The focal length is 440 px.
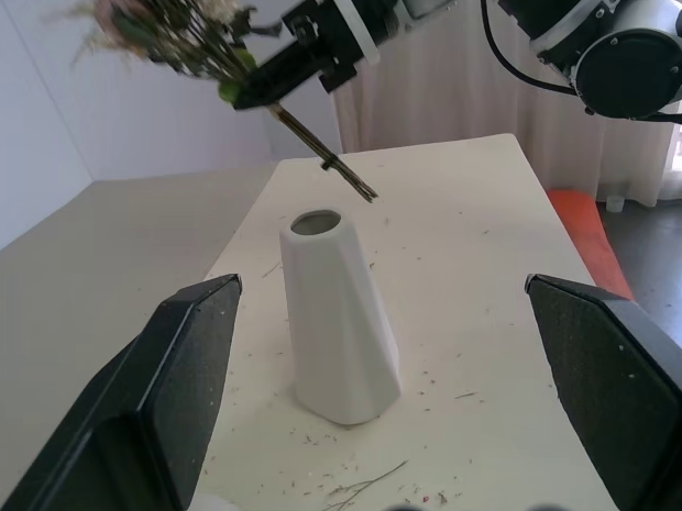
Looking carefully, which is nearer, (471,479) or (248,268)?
(471,479)

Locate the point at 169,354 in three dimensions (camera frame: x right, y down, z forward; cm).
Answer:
(-2.7, 1.5, 6.7)

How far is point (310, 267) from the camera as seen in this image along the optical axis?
0.785 feet

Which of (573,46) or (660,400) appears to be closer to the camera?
(660,400)

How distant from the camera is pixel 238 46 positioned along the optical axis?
27.4 cm

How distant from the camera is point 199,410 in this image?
7.6 cm

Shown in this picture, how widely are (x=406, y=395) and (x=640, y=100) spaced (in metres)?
0.25

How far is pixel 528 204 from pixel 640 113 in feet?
0.73

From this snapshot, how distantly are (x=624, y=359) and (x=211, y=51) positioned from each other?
277mm

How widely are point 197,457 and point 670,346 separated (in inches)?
3.15

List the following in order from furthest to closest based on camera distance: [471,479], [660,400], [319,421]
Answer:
[319,421] > [471,479] > [660,400]

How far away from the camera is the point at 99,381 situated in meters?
0.06

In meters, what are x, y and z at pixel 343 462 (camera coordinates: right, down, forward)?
(0.002, 0.133, 0.275)

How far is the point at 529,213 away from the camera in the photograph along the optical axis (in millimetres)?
488

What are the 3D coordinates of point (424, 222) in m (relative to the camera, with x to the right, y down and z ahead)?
(0.098, -0.039, 0.510)

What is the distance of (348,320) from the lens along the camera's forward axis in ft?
0.84

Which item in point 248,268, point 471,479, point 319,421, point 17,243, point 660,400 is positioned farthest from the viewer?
point 17,243

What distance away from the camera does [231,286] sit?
9.8 centimetres

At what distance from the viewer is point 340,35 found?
11.01 inches

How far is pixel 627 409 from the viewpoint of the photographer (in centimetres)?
6.9

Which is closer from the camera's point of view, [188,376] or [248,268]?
[188,376]

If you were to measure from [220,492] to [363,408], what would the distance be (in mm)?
106

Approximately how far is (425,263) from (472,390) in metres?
0.16
